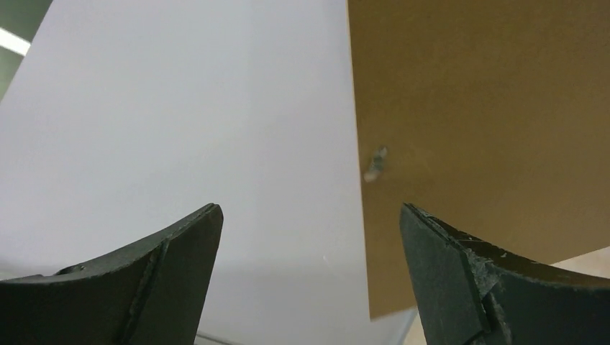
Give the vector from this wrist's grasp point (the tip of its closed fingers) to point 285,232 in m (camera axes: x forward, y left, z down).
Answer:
(0.526, 0.053, 0.111)

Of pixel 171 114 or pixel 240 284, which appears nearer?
pixel 171 114

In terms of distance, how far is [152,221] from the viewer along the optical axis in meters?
0.611

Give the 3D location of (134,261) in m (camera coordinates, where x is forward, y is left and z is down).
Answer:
(0.081, 0.046, 0.023)

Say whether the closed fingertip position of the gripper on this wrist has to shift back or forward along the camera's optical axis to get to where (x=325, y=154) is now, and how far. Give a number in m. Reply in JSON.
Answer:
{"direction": "forward", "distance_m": 0.528}

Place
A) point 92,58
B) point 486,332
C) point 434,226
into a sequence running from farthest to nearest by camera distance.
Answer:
1. point 92,58
2. point 434,226
3. point 486,332

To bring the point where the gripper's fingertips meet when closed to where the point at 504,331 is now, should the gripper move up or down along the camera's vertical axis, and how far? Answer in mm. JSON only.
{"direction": "down", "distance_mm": 17}

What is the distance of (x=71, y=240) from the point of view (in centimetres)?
58.7

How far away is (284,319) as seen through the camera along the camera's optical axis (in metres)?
0.690

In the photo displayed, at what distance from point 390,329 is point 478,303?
0.762 metres

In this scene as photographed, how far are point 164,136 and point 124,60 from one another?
15.2 centimetres

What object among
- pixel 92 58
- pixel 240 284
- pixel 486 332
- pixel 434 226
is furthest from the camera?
pixel 240 284

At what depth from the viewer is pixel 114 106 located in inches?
22.47

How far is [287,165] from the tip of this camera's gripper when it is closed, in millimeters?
514

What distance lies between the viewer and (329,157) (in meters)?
0.680

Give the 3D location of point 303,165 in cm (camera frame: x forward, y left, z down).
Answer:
(66.8, 1.5, -1.5)

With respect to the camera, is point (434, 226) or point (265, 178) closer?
point (434, 226)

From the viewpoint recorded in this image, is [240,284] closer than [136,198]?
No

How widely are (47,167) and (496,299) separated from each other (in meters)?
0.718

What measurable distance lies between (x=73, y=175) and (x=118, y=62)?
22.6 centimetres

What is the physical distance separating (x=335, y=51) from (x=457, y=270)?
0.633 metres

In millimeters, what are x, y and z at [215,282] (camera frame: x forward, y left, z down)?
(653, 200, 231)

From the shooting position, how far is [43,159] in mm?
558

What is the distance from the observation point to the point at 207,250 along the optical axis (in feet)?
0.423

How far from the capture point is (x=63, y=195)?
0.573 metres

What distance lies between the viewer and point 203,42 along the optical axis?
1.946ft

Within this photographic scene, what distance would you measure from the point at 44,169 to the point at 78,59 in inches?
8.31
